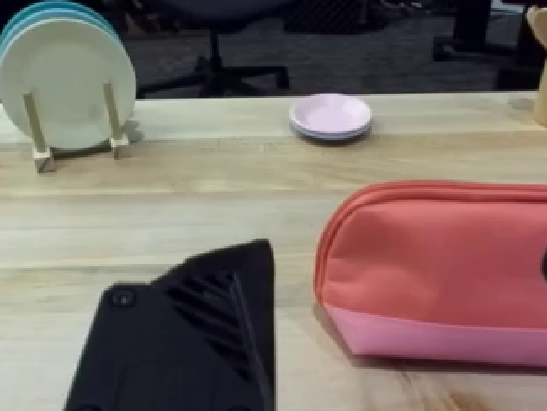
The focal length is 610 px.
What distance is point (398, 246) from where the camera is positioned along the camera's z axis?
0.346m

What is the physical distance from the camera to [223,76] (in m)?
2.431

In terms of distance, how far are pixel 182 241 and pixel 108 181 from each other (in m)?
0.113

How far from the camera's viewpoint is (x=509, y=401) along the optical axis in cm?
34.6

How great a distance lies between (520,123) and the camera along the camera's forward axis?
0.609 m

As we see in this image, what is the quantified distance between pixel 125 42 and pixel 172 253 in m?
2.901

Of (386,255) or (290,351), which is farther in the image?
(290,351)

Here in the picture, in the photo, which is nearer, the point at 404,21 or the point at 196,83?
the point at 196,83

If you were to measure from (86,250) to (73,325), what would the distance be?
77 millimetres

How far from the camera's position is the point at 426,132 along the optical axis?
1.956 feet

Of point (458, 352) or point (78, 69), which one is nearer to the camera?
point (458, 352)

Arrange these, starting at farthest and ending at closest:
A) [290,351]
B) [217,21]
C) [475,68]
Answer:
[475,68] → [217,21] → [290,351]

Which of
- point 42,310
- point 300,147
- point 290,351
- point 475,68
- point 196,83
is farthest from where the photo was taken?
point 475,68

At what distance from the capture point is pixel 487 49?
2.859 meters

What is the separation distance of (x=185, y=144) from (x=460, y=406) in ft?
1.150

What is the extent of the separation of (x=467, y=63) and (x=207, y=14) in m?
1.423

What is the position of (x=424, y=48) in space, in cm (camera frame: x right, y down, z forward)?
(74.7, -77.6, 303.6)

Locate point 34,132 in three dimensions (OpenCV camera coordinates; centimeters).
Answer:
(-20.9, -6.4, 53.6)

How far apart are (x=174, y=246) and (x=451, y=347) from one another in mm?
215

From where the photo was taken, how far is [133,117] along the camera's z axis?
63.0 cm

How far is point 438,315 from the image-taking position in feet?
1.129

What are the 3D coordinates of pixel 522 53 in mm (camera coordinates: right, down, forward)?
(614, -375, 1518)

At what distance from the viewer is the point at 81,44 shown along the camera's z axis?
52.8 cm
